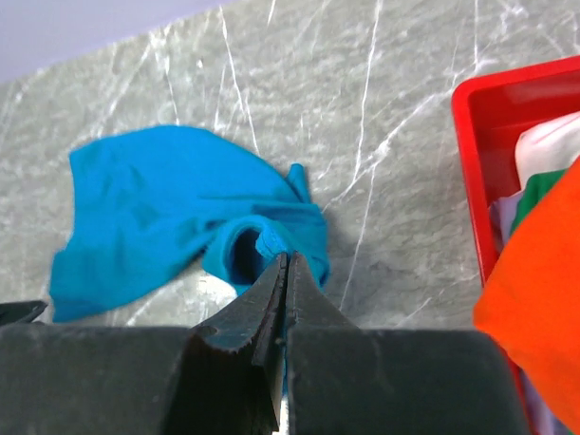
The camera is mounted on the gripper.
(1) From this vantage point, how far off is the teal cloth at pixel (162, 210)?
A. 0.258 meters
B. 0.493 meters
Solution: B
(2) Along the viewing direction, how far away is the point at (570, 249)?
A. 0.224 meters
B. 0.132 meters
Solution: A
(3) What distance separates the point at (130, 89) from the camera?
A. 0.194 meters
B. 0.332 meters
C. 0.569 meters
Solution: C
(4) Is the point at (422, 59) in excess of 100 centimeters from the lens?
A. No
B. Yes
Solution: A
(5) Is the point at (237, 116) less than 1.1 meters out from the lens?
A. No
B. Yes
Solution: B
